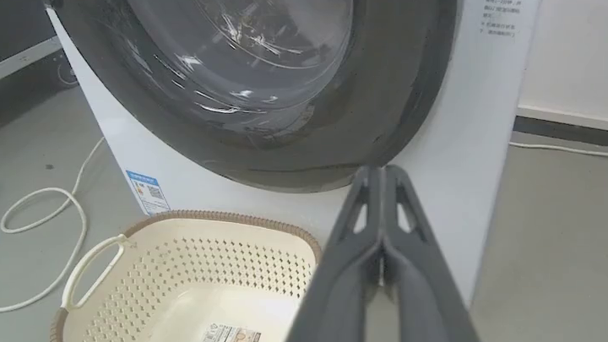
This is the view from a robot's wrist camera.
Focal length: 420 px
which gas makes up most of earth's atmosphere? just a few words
nitrogen

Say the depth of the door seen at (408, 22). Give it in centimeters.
31.4 centimetres.

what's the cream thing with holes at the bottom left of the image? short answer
a plastic laundry basket

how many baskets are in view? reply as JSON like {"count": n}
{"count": 1}

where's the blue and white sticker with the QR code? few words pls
on the front of the white machine

